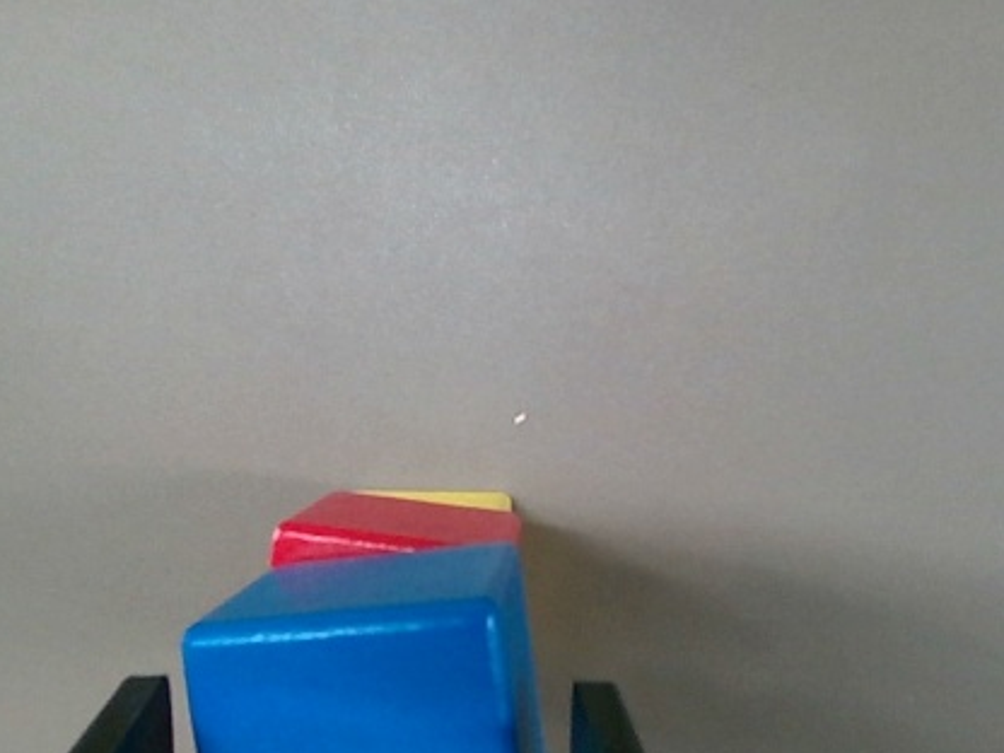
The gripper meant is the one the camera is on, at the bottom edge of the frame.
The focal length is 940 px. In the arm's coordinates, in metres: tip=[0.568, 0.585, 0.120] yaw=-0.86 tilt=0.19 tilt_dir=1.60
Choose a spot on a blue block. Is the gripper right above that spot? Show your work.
Blue block: pixel (363, 689)
Where the gripper would land: (379, 725)
Error right in the image ~ 0.002 m
Error up in the image ~ 0.013 m
Image right, in the arm's axes = (cos(yaw), sin(yaw)) = (cos(-0.86), sin(-0.86)) = (0.652, -0.758)
Image up, in the arm's axes = (-sin(yaw), cos(yaw)) = (0.758, 0.652)
Move = error right * image right + error up * image up = 0.002 * (0.652, -0.758) + 0.013 * (0.758, 0.652) = (0.011, 0.007) m
New position = tip + move = (0.568, 0.585) + (0.011, 0.007) = (0.579, 0.592) m
Distance to move = sqrt(0.011**2 + 0.007**2) = 0.013 m
Lined up (within 0.02 m)? 0.013 < 0.02, so yes
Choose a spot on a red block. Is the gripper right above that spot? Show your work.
Red block: pixel (346, 524)
Where the gripper would land: (379, 725)
Error right in the image ~ -0.017 m
Error up in the image ~ 0.028 m
Image right, in the arm's axes = (cos(yaw), sin(yaw)) = (cos(-0.86), sin(-0.86)) = (0.652, -0.758)
Image up, in the arm's axes = (-sin(yaw), cos(yaw)) = (0.758, 0.652)
Move = error right * image right + error up * image up = -0.017 * (0.652, -0.758) + 0.028 * (0.758, 0.652) = (0.010, 0.031) m
New position = tip + move = (0.568, 0.585) + (0.010, 0.031) = (0.578, 0.616) m
Distance to move = sqrt(0.010**2 + 0.031**2) = 0.033 m
Lined up (within 0.02 m)? 0.033 >= 0.02, so no
